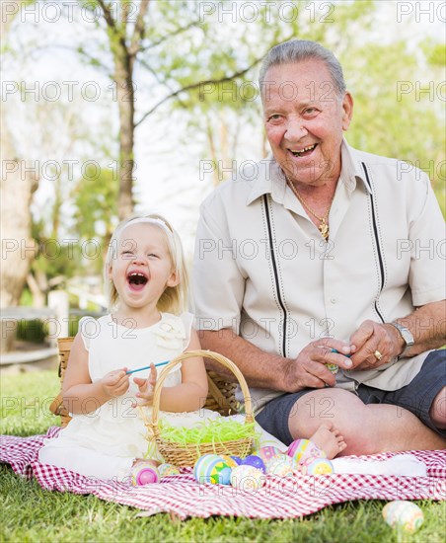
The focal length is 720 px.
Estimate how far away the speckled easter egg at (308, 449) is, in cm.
266.8
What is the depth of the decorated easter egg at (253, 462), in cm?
259.8
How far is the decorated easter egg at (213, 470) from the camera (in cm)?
251.6
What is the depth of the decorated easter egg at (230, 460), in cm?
257.0
